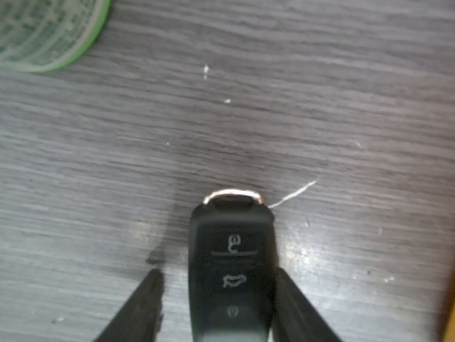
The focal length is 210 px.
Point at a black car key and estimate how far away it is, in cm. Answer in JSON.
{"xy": [233, 258], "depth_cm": 7.5}
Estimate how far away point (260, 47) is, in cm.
7.2
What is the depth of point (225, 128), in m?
0.08
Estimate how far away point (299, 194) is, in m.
0.09
